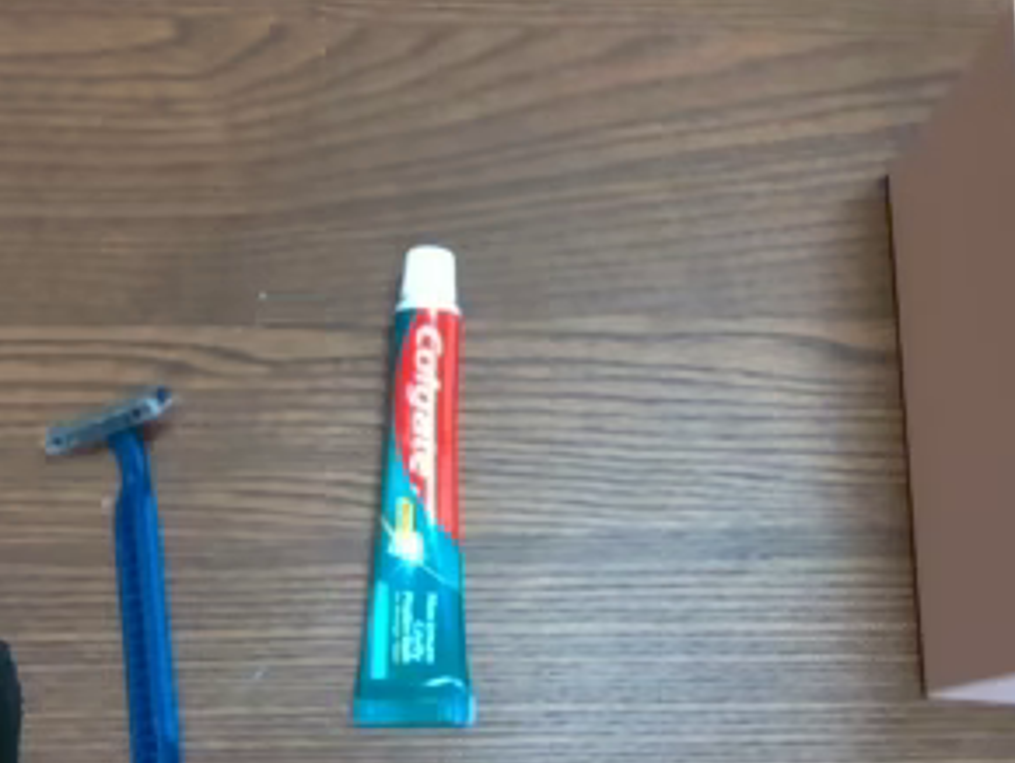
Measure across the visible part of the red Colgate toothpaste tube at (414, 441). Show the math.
Actual size ≈ 14.4 cm
Edges: (414, 250), (414, 726)
Size in the image = 726 - 250 = 476 px
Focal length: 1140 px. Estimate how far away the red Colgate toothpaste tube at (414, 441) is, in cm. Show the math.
Distance = focal length × actual size / size in the image = 1140 × 14.4 / 476 = 34.5 cm
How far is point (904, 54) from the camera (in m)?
0.441
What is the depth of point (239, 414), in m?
0.359
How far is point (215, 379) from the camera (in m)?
0.363
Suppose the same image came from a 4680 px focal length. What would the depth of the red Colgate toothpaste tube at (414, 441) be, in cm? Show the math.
Distance = focal length × actual size / size in the image = 4680 × 14.4 / 476 = 141.6 cm
